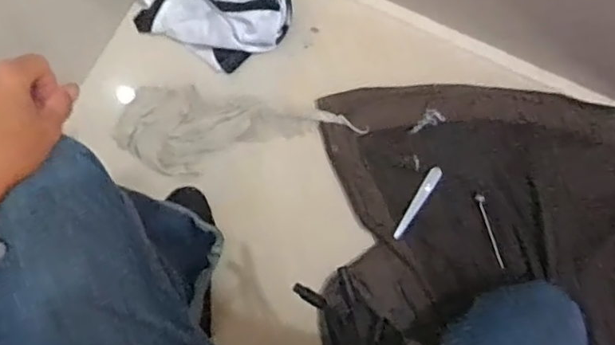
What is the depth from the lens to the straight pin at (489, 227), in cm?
83.3
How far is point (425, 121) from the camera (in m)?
0.87
